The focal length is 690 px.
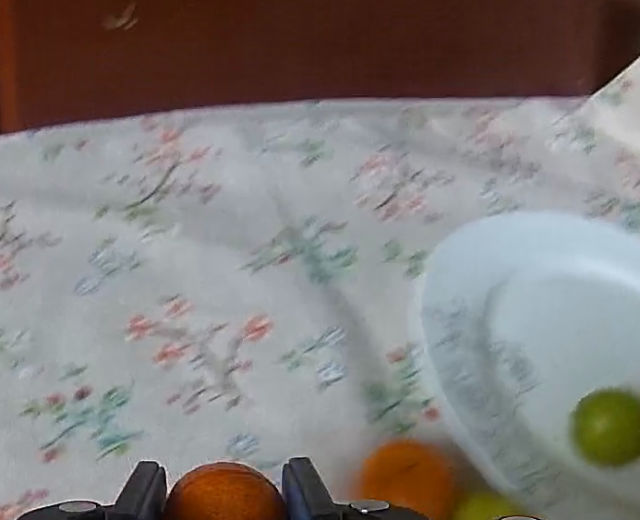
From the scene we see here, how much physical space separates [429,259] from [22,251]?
0.609 ft

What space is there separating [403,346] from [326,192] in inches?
3.94

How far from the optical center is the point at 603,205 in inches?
15.14

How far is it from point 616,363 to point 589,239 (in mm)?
79

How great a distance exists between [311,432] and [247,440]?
0.023 meters

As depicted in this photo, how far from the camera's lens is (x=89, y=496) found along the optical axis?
7.89 inches

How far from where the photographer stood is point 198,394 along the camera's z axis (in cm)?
24.0

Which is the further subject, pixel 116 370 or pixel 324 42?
pixel 324 42

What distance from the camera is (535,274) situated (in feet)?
1.055

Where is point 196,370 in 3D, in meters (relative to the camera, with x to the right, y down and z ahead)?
(-0.045, 0.041, 0.248)

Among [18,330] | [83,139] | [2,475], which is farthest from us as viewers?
[83,139]

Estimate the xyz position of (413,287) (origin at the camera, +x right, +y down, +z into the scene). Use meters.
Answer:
(0.042, 0.012, 0.307)

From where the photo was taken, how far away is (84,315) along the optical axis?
25.8cm

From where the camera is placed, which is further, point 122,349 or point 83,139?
point 83,139

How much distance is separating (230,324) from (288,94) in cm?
16.6

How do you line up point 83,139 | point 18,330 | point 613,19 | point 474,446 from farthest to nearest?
point 613,19 > point 83,139 > point 18,330 > point 474,446

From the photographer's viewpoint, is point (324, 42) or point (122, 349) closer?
point (122, 349)

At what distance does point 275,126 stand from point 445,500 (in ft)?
0.756

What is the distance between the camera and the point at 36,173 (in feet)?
1.034

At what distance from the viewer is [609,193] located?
0.405 meters

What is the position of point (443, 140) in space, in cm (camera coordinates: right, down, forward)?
(7.5, -7.1, 40.4)

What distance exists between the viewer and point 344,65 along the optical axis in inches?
15.14

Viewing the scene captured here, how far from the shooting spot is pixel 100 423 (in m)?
0.223
